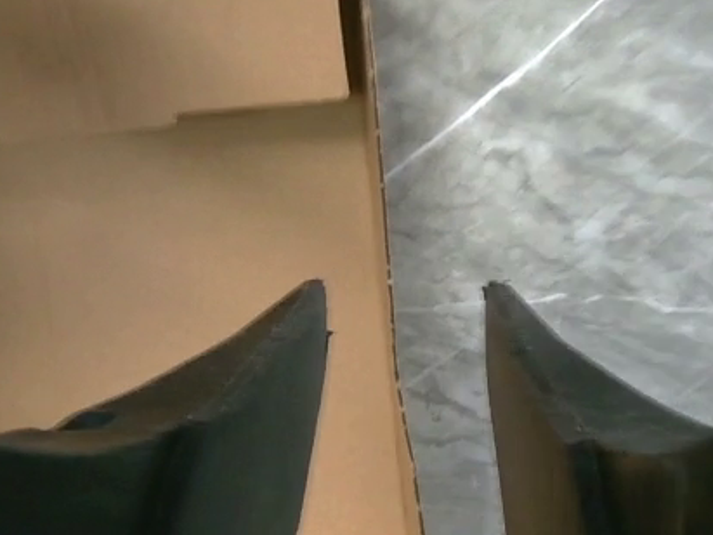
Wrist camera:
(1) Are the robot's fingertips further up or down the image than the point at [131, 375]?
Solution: Up
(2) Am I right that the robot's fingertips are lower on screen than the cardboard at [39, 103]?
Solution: Yes
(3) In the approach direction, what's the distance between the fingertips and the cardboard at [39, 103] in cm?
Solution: Approx. 8.5 centimeters
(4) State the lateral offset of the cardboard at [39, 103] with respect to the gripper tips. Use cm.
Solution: 12.1 centimeters to the left
